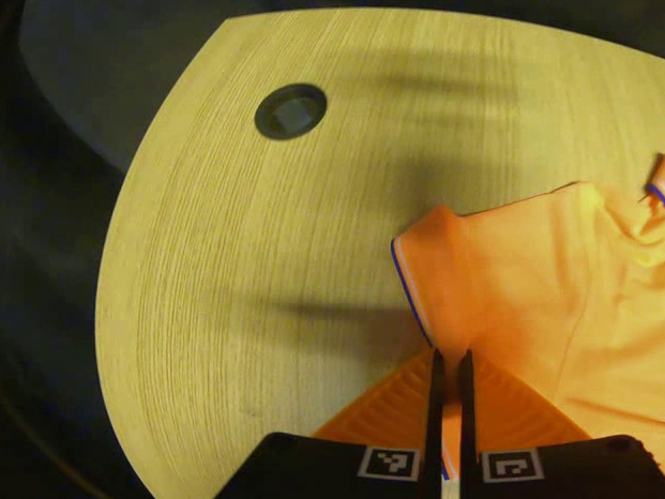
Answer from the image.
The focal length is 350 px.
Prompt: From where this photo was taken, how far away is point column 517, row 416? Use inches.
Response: 3.3 inches

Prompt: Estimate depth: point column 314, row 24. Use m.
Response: 0.266 meters

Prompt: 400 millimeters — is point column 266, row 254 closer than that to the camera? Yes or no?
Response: yes

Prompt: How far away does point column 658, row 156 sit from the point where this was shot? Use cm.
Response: 16.0 centimeters

